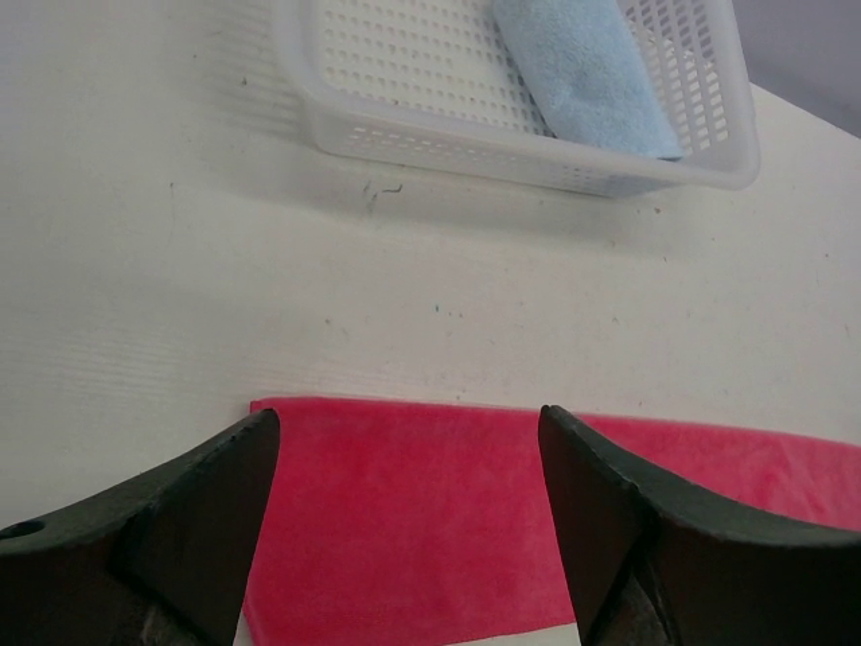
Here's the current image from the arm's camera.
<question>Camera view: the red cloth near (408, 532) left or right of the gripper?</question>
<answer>Left, as far as I can tell.</answer>
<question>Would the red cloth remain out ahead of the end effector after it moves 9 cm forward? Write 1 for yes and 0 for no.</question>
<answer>0</answer>
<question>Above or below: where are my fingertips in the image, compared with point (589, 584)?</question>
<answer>The fingertips appear above point (589, 584) in the image.</answer>
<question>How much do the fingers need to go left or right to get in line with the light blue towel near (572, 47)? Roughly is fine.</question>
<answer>About 11 cm to the right, I think.</answer>
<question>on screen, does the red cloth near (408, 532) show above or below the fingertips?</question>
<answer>The red cloth near (408, 532) appears below the fingertips in the image.</answer>
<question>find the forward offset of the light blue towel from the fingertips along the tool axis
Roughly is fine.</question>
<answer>33 cm more.</answer>
